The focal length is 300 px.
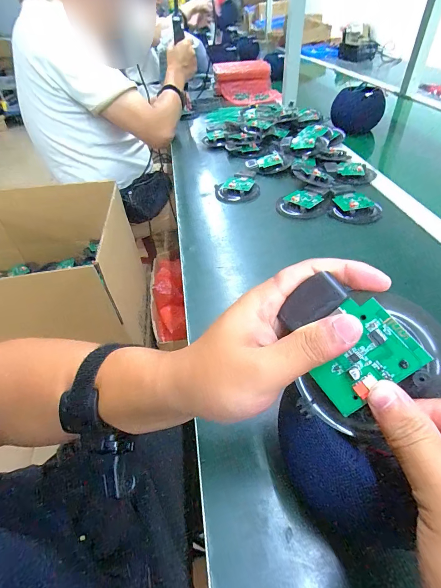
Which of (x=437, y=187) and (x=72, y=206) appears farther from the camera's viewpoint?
(x=437, y=187)

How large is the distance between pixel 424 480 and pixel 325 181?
56.1 centimetres

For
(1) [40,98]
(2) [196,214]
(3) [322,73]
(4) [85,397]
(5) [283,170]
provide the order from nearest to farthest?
(4) [85,397], (2) [196,214], (5) [283,170], (1) [40,98], (3) [322,73]

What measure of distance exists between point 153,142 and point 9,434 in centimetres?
82.4

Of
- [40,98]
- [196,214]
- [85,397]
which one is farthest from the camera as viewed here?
[40,98]

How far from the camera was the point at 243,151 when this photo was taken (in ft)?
2.538

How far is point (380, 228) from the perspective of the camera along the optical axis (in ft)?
1.670

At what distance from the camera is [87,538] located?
34.4 cm

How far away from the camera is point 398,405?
0.530ft

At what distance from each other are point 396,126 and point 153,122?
2.844 ft

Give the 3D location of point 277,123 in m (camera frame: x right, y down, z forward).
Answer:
(0.153, -0.462, 0.821)

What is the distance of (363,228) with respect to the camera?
20.27 inches

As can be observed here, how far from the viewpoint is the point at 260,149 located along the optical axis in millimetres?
775

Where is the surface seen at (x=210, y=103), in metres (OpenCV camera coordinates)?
(-0.036, -0.696, 1.105)

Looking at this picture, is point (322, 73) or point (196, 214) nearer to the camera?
point (196, 214)

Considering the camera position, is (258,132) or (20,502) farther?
(258,132)

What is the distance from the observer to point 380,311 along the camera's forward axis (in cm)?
18.1

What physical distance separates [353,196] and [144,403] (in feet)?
1.682

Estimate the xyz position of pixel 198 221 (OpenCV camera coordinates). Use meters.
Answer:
(-0.041, -0.136, 0.568)

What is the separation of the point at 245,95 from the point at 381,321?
1283 mm

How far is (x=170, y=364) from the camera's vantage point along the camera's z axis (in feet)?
0.710

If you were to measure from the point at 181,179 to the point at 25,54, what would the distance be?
1.514 feet

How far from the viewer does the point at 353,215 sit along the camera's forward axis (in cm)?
52.8
